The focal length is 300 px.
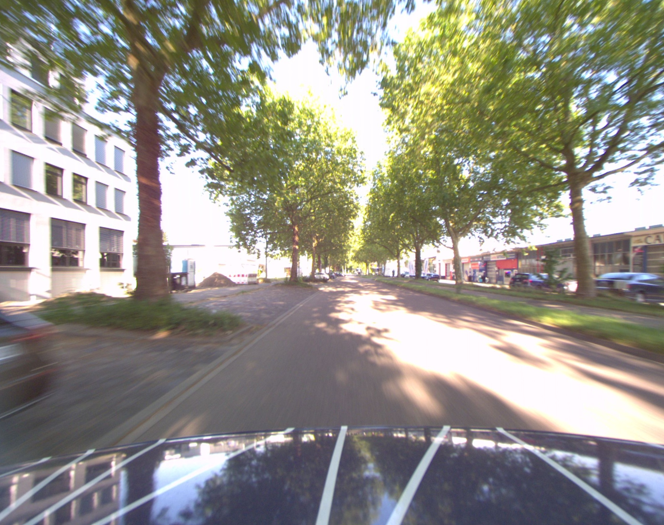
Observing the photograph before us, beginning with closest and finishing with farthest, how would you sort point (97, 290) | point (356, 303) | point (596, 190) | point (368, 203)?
point (356, 303)
point (596, 190)
point (97, 290)
point (368, 203)

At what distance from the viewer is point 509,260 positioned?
44.6 metres

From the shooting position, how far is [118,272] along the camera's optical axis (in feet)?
81.0

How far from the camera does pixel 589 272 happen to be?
39.8ft

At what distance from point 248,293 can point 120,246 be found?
504 inches

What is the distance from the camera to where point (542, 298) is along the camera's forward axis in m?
12.6

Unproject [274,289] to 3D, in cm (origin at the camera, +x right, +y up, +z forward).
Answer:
(-443, -222, 2406)

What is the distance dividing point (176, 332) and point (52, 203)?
1940 centimetres

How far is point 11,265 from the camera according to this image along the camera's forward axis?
677 inches

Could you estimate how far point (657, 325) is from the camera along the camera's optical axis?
6284 mm

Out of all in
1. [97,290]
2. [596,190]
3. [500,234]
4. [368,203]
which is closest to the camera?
[596,190]

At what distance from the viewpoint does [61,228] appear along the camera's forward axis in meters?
20.0

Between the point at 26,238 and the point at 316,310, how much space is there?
1777cm

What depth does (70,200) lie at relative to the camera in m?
20.6

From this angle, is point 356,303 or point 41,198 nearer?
point 356,303

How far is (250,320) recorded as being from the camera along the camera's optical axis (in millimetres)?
10189

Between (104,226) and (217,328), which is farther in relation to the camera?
(104,226)

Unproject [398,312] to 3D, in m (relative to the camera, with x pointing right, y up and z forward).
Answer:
(2.29, -1.71, 10.22)

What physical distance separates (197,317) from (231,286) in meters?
18.9

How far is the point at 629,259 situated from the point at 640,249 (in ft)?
3.96

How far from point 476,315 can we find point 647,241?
25795mm

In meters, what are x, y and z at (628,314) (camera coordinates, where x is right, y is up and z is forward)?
(8.55, -1.49, 8.27)

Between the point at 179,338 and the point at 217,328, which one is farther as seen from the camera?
the point at 217,328
